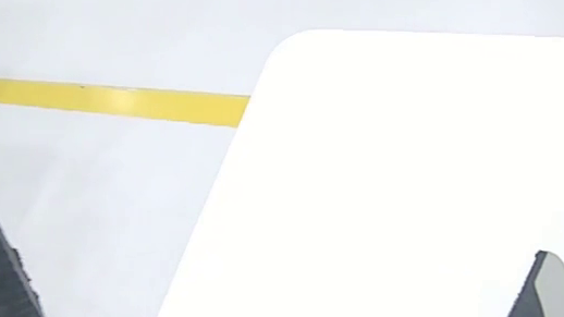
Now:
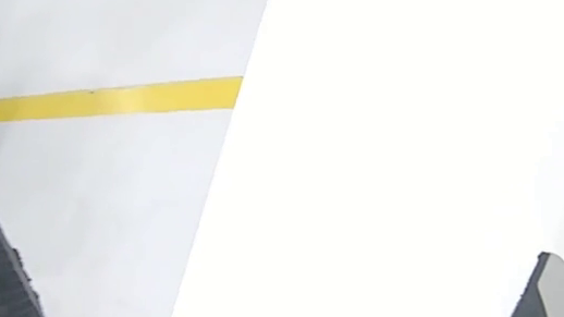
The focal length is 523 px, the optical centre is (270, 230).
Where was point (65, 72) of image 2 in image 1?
[57, 62]
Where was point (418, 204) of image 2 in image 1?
[379, 290]
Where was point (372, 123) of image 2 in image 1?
[347, 204]
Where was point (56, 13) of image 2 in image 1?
[55, 0]
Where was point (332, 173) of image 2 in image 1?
[304, 246]
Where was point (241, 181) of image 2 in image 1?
[218, 238]
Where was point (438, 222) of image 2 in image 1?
[394, 311]
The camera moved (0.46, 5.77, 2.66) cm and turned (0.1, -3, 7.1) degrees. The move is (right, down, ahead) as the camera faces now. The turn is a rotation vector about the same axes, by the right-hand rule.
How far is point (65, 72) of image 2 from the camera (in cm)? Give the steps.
Same point in image 1: (57, 62)
Lens distortion: small
Without the rotation = (57, 62) rotated by (-0.1, 3, -7.1) degrees = (70, 92)
Shift in y = 92 - 72 = 20 px
Pixels from centre = 92 - 230 = -138 px
Depth = (focal length × move down - pixels from centre × move ahead) / shift = (523 × 5.77 - (-138) × 2.66) / 20 = (3017.71 - (-367.08)) / 20 = 3384.79 / 20 = 169.2 cm
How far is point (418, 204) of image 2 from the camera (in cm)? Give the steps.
Same point in image 1: (379, 290)
Lens distortion: small
Without the rotation = (379, 290) rotated by (-0.1, 3, -7.1) degrees = (415, 276)
Shift in y = 276 - 204 = 72 px
Pixels from centre = 276 - 230 = 46 px
Depth = (focal length × move down - pixels from centre × move ahead) / shift = (523 × 5.77 - 46 × 2.66) / 72 = (3017.71 - 122.36) / 72 = 2895.35 / 72 = 40.2 cm
